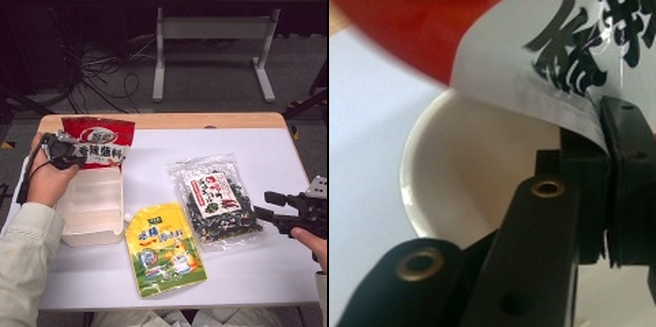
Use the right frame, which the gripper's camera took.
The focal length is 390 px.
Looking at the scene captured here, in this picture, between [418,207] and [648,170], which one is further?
[418,207]

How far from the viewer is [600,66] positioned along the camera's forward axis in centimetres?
8.0

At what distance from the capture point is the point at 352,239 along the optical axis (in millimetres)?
202

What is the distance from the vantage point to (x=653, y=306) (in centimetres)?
14.8

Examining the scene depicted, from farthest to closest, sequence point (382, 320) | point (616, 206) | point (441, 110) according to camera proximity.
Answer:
point (441, 110) > point (616, 206) > point (382, 320)

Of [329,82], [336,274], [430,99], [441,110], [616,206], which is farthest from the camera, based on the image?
[329,82]

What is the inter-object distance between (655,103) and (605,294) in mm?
95

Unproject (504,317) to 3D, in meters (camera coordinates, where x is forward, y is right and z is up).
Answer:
(0.051, 0.002, -0.020)

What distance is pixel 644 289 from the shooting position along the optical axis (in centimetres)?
15.1

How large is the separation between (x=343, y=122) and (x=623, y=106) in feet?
0.59

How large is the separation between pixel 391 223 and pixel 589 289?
0.10m

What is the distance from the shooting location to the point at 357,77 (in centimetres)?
23.9

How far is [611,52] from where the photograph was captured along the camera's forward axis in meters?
0.08

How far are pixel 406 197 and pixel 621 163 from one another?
0.05 meters

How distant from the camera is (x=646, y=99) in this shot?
8.9 centimetres

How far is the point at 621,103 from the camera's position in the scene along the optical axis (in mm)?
88

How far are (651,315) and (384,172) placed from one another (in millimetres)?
145

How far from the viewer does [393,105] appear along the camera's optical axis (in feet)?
0.74

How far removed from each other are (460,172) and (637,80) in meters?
0.06

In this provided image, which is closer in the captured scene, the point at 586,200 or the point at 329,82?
the point at 586,200

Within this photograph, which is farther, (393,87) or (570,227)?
(393,87)

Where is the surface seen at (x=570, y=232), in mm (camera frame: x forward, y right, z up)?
(64, 13, -12)

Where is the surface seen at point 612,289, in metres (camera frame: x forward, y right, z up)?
(0.155, 0.050, -0.052)
